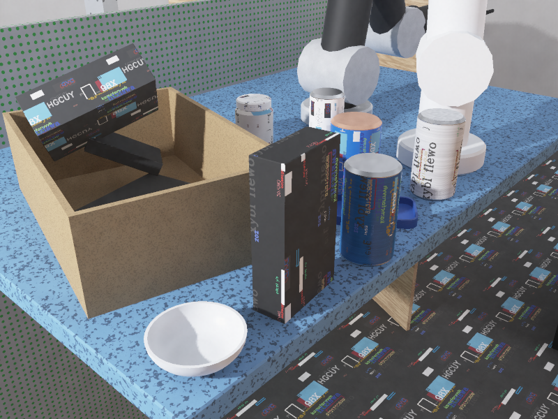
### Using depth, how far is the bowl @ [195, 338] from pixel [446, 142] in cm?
44.4 cm

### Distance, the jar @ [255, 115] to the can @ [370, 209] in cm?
37.2 cm

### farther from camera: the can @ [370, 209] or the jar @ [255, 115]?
the jar

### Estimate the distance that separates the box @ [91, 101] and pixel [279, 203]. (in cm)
34.6 cm

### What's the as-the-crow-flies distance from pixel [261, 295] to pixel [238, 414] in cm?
121.9 cm

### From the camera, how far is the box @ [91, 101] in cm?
73.1 cm

